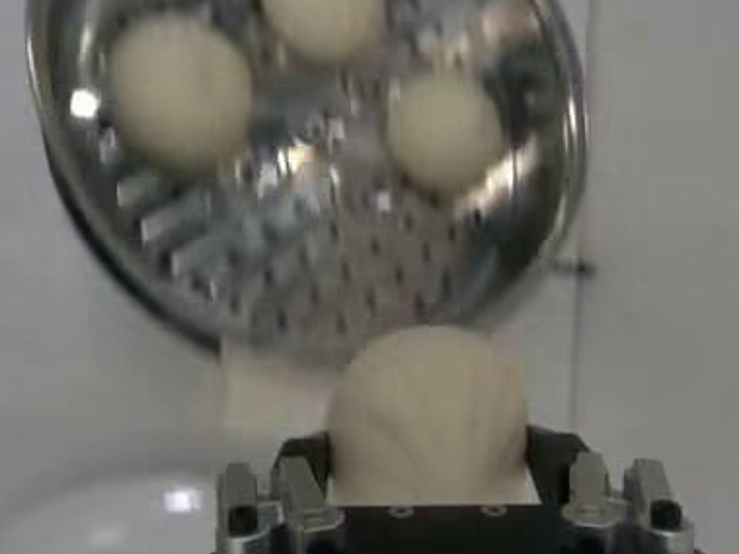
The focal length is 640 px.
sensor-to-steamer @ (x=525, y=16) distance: 40.6 cm
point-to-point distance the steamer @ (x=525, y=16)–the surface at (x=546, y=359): 31.5 cm
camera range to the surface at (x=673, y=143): 55.6 cm
